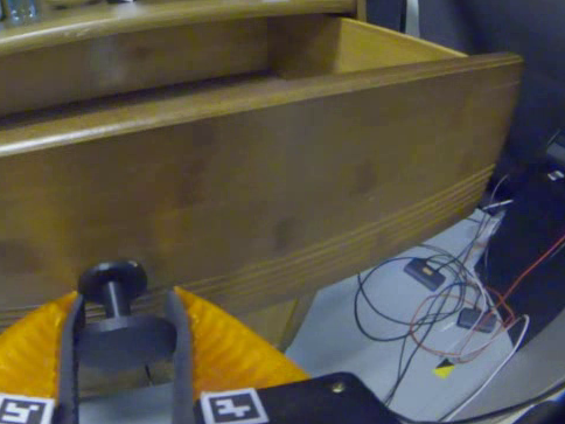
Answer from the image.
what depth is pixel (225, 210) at 15.1 cm
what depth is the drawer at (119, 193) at 12.4 cm
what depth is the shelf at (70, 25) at 20.3 cm
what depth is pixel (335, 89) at 14.3 cm
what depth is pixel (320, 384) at 8.6 cm
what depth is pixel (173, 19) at 23.4 cm
